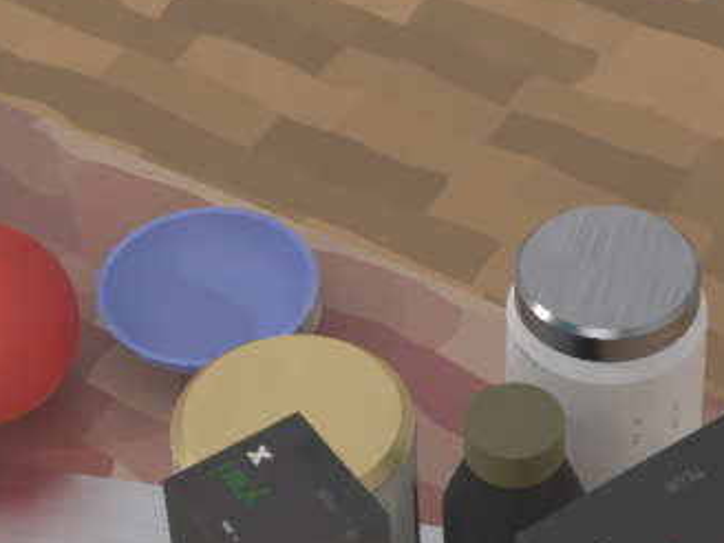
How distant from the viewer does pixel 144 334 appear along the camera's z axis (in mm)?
997

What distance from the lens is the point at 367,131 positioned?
234.8cm

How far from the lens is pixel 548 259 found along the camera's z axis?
86.8 cm

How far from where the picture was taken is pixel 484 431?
2.610 ft

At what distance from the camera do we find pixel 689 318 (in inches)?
33.81

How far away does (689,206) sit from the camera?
2265 mm

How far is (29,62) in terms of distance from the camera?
7.976 feet

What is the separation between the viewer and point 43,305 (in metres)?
0.942

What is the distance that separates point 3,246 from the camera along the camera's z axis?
0.947 metres
